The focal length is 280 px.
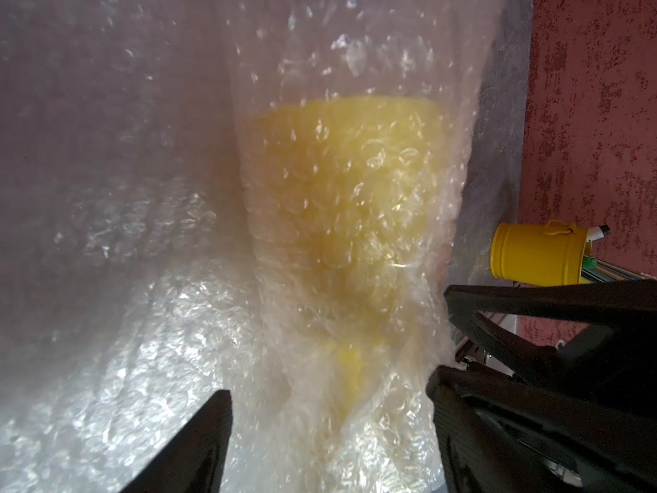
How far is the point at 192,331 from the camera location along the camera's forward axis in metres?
0.13

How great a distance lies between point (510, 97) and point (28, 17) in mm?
538

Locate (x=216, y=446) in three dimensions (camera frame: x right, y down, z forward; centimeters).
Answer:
(-3.4, 5.6, 8.4)

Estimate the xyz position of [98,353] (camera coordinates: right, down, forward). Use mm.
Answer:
(-89, 39, 109)

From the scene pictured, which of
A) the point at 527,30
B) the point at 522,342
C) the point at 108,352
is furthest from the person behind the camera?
the point at 527,30

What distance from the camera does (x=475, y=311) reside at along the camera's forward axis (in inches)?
4.74

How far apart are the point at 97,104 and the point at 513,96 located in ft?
1.78

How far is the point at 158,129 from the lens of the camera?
114mm

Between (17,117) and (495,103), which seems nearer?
(17,117)

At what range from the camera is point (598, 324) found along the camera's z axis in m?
0.11

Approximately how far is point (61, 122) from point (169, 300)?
0.07 m

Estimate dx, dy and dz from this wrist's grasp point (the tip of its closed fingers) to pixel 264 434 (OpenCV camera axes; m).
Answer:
(-0.041, 0.058, 0.075)

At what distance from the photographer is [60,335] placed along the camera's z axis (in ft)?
0.33

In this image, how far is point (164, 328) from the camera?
0.12 m

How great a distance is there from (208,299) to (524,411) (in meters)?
0.13

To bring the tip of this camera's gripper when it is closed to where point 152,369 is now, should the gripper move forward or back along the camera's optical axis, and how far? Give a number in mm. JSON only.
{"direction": "forward", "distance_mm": 27}

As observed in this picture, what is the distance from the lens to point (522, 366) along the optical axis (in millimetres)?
126

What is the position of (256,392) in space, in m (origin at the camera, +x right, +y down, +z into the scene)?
(-0.042, 0.079, 0.162)

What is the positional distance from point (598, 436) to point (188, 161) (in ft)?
0.53

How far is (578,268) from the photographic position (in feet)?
1.22

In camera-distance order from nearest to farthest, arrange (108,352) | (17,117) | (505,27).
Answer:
(17,117), (108,352), (505,27)

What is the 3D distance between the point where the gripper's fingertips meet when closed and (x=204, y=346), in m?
0.07

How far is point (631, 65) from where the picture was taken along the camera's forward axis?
418mm

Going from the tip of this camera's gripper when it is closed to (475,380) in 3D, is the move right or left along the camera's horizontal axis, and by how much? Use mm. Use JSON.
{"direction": "right", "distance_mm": 46}

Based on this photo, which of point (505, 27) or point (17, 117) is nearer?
point (17, 117)
